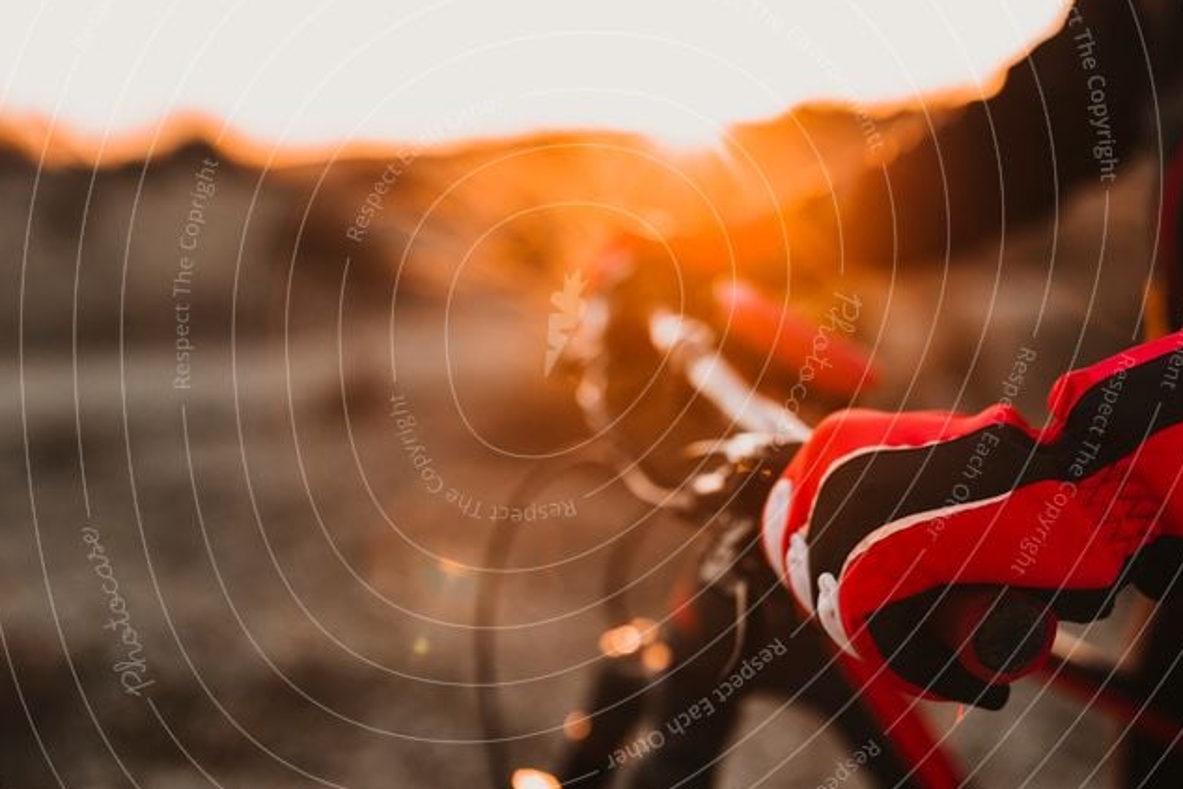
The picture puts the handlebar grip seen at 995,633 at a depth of 18 inches.
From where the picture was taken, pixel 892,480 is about 18 inches away.
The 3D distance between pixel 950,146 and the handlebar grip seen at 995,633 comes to 5 inches.
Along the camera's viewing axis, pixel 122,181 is 19 inches out.
